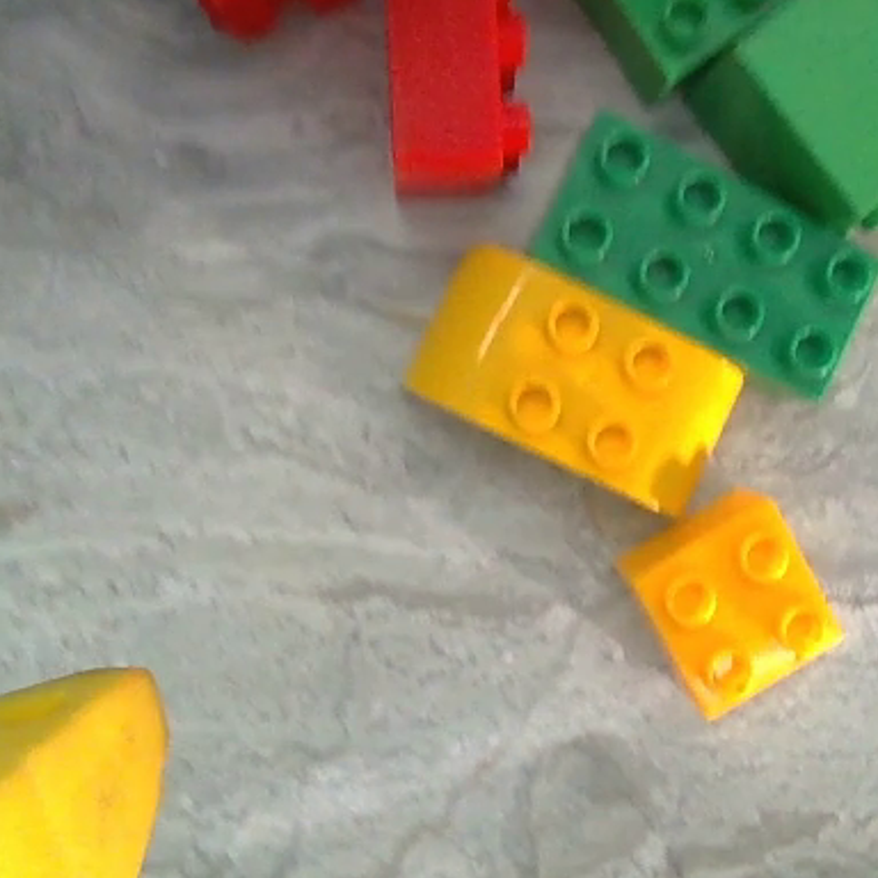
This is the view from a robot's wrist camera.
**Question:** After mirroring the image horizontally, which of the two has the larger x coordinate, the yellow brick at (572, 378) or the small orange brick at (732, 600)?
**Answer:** The yellow brick

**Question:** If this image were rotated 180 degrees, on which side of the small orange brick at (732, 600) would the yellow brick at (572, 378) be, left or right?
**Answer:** Right

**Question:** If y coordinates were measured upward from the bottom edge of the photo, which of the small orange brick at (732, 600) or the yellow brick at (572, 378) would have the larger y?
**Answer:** The yellow brick

